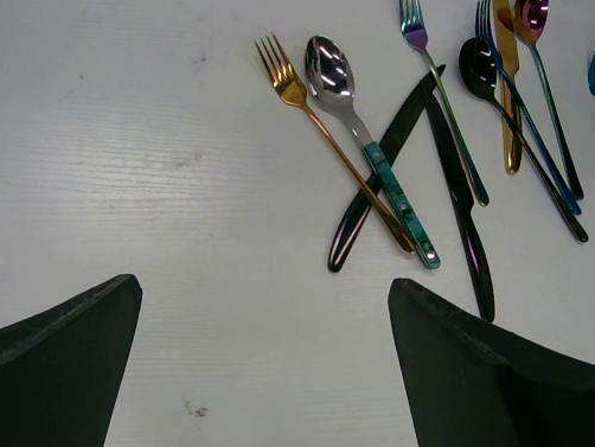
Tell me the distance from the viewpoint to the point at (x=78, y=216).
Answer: 13 inches
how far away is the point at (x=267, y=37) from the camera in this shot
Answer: 15 inches
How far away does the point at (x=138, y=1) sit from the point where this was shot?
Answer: 15 inches
